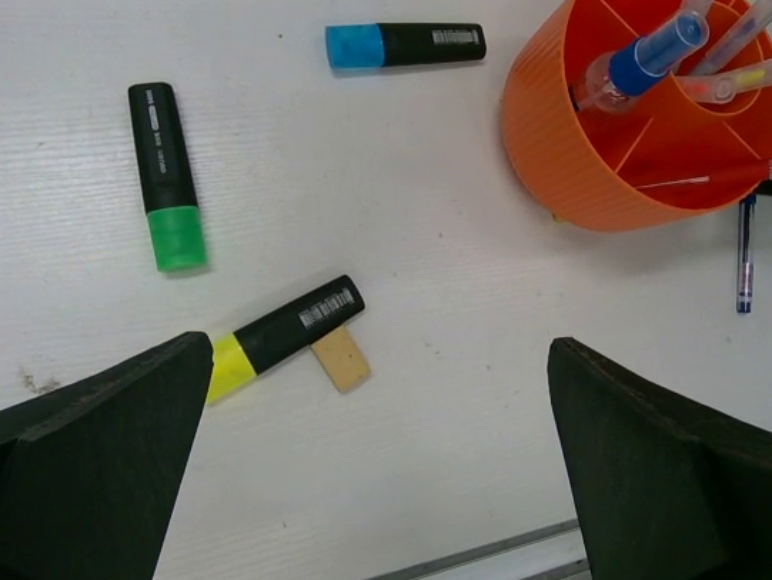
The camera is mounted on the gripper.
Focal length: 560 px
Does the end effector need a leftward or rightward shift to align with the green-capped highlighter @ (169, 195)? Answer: Pretty sure it's left.
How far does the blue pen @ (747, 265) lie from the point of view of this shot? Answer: That's 41.2 cm.
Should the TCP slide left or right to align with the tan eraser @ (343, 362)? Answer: For the tan eraser @ (343, 362), it's left.
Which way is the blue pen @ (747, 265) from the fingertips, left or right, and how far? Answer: Estimate: 26.5 cm right.
